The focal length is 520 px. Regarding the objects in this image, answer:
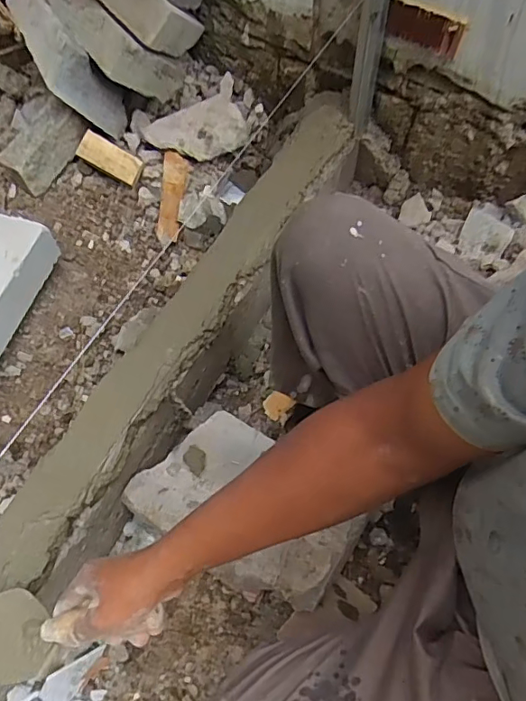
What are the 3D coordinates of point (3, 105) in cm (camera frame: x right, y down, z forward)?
(-56.6, -53.3, 113.1)

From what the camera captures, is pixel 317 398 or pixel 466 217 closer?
pixel 317 398

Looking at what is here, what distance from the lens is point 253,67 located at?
107.1cm

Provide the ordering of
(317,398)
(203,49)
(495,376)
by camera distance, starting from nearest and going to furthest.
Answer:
(495,376) < (317,398) < (203,49)

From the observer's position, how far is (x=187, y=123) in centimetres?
103.8

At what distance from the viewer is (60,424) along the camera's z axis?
85.1 cm

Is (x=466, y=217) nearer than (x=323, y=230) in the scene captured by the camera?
No

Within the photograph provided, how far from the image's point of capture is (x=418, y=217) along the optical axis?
1.031 m

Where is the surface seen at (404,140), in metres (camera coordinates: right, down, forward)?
(0.264, -0.392, 0.996)

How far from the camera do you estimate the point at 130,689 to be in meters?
0.696

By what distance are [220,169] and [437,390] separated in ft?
2.947

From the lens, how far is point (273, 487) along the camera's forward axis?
0.433m

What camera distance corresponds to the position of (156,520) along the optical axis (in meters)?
0.717

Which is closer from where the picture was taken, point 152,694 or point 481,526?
point 481,526

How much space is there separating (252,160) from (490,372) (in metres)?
0.924

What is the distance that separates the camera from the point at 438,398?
32.2 cm

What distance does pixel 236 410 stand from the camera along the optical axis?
3.130 ft

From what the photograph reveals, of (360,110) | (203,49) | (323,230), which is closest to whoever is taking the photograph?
(323,230)

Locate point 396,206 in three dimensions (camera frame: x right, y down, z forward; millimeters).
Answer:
(267, -289, 1065)

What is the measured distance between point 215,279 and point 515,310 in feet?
2.028

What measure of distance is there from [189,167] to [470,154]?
0.526 meters

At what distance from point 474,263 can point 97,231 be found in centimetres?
68.3

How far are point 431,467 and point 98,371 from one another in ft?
2.167
